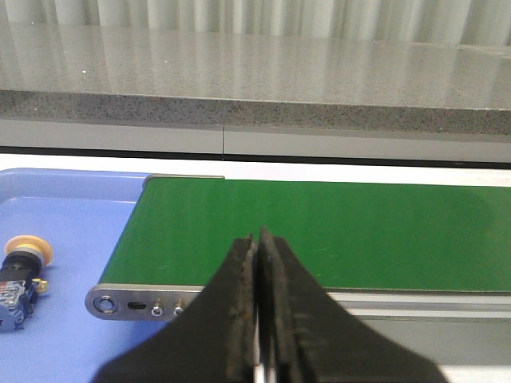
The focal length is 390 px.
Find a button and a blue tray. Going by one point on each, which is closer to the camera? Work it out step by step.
Button: pixel (19, 274), depth ≈ 31.7 cm
Blue tray: pixel (72, 216), depth ≈ 44.6 cm
Depths: 31.7 < 44.6
Closer to the camera: button
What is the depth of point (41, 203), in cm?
46.6
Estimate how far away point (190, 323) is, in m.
0.071
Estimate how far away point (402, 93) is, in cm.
61.5
